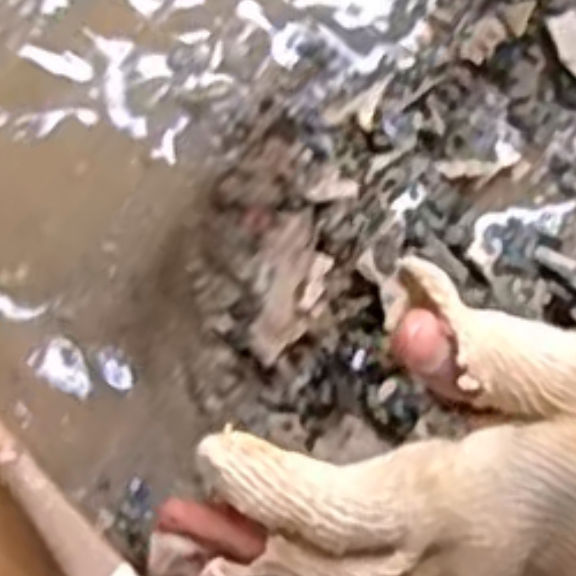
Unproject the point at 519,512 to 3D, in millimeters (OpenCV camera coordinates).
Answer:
(63, 61, 374)

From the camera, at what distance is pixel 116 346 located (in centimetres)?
46.1

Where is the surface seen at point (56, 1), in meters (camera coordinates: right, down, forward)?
(-0.085, -0.106, 0.477)

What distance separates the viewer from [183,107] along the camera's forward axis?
0.47m

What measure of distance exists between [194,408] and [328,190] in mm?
87

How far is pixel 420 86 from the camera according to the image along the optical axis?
481 mm

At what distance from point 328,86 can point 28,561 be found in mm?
195

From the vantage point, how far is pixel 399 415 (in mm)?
448

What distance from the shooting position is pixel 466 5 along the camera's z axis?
0.49 metres

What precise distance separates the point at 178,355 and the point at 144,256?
3.7 cm

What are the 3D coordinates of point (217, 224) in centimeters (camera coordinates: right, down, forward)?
(-2.4, -2.2, 45.6)

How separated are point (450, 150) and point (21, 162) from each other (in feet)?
0.50

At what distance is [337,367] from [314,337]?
13 millimetres

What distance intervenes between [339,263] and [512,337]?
8.1 centimetres

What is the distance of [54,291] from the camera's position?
1.521ft

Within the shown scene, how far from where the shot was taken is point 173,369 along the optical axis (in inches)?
17.96

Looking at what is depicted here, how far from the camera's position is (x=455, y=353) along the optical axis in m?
0.37

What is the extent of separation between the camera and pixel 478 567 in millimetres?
381
